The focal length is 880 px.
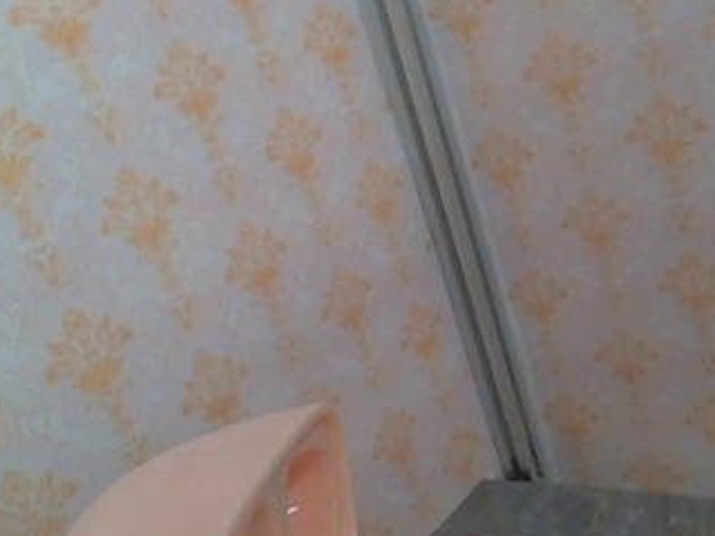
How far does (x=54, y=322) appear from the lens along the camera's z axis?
0.51 meters

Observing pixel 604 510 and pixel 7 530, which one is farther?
pixel 604 510

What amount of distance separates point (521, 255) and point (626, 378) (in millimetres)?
140

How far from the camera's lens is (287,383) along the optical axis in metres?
0.64

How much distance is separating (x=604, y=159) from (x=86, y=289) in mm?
389

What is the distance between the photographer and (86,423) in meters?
0.52

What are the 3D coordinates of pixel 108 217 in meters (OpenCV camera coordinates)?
(-0.145, -0.028, 0.543)

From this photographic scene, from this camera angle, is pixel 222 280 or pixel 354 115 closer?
pixel 222 280

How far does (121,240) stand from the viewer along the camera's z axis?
54.8 cm

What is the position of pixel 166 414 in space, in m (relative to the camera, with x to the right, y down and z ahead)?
(-0.118, 0.093, 0.561)

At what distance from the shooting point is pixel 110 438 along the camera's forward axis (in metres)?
0.53

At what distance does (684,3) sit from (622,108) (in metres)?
0.09

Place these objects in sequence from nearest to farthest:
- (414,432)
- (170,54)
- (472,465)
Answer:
(170,54), (414,432), (472,465)

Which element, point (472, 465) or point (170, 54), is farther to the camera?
point (472, 465)

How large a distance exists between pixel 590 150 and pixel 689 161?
0.255 ft

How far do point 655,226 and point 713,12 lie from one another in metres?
0.16

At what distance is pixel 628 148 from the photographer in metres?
0.66

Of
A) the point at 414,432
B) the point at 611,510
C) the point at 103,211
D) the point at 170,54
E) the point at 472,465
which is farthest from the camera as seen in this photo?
the point at 472,465

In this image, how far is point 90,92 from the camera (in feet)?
1.78

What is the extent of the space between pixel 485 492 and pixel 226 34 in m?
0.44

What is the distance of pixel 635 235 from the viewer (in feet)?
2.24

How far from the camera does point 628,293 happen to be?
0.70 metres

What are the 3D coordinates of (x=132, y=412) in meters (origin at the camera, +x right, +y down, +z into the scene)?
(-0.135, 0.088, 0.544)
